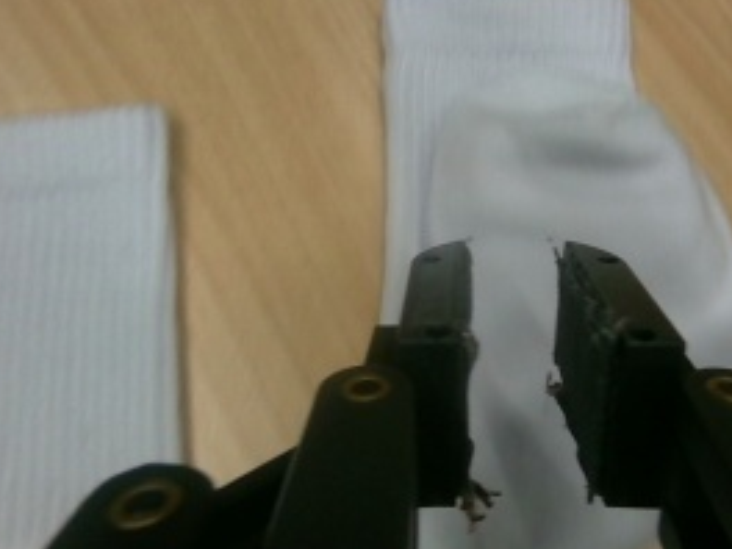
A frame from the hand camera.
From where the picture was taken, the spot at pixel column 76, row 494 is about 14 cm away.
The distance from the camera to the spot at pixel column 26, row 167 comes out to 16 cm.
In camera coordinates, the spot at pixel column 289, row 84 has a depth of 17 cm.
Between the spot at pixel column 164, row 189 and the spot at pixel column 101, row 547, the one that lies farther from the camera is the spot at pixel column 164, row 189.
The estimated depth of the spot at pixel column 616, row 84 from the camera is 16 cm.
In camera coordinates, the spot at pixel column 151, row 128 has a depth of 16 cm.
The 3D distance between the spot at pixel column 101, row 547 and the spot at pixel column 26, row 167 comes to 13 cm.
